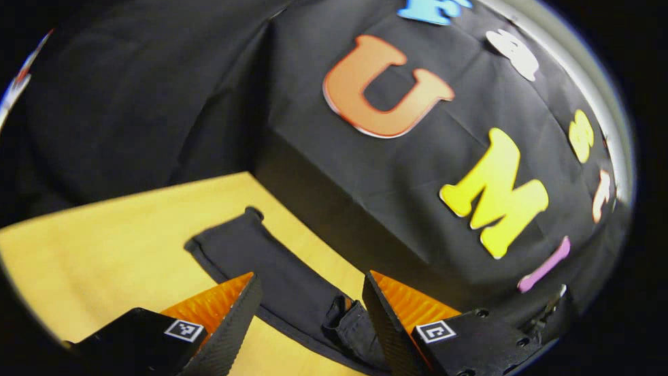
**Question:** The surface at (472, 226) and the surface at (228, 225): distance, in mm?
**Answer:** about 616 mm

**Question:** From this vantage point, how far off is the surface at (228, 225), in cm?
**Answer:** about 39.4 cm

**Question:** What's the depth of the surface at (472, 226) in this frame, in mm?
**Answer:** about 517 mm

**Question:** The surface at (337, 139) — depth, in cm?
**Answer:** about 53.3 cm

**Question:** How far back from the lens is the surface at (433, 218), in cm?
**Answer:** about 53.1 cm

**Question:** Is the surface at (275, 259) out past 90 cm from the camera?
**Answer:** nope

